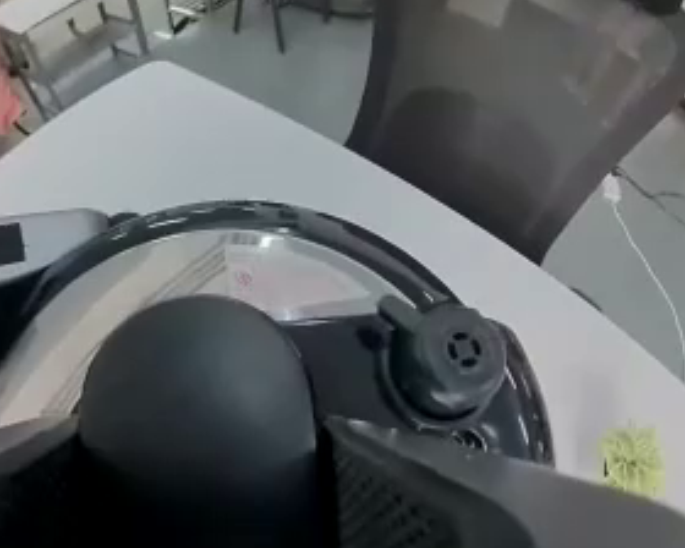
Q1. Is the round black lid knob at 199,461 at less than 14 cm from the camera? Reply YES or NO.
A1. YES

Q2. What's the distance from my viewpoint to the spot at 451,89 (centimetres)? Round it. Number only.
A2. 61

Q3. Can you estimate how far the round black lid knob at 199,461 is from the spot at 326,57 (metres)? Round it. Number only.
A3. 2.15

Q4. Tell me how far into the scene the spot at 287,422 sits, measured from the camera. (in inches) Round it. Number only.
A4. 4

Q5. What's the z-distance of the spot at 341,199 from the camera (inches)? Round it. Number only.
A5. 18

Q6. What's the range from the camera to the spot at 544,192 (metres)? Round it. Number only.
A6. 0.66

